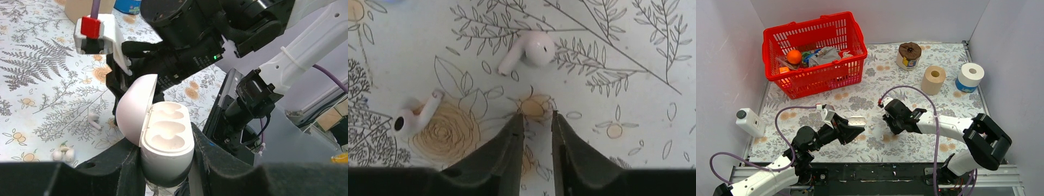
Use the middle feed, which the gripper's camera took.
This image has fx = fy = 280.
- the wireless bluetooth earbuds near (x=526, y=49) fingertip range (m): 0.04
